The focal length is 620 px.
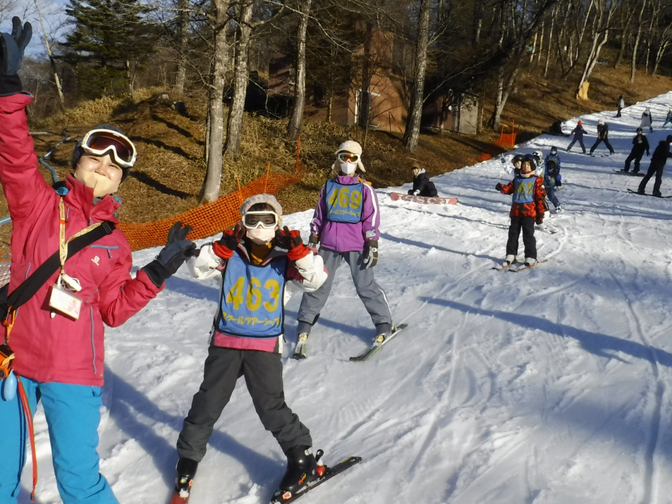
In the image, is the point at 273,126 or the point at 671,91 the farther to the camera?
the point at 671,91

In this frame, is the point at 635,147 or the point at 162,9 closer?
the point at 162,9

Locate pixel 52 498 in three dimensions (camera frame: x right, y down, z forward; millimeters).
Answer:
(-1641, 1417, 3658)

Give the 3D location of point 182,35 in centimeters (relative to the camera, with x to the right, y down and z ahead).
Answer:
(-385, -542, 1489)

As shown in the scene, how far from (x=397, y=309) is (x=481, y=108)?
87.3ft

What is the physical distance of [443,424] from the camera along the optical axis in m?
4.63

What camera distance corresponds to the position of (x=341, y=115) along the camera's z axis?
86.0 feet

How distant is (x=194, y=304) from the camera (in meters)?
7.22

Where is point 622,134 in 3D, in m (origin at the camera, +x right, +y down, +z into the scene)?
(15.39, -6.38, 32.99)

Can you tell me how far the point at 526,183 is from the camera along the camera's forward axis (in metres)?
8.90

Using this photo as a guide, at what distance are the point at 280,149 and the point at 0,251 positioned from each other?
11.4m

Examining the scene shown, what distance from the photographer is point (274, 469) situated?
4.00 meters

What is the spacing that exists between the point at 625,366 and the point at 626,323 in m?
1.33

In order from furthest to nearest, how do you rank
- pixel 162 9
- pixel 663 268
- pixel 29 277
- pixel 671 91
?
pixel 671 91 → pixel 162 9 → pixel 663 268 → pixel 29 277

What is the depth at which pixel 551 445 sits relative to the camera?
4.37 m

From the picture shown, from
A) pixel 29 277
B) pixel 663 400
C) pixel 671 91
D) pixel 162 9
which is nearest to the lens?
pixel 29 277

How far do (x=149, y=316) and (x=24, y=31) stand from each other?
4.61m

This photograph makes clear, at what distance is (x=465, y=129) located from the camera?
3109 centimetres

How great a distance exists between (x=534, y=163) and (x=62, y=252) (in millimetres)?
7600

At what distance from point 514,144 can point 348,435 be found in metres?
27.6

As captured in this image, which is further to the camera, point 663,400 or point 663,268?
point 663,268

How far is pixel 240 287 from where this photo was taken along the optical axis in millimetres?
3451

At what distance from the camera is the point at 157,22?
528 inches
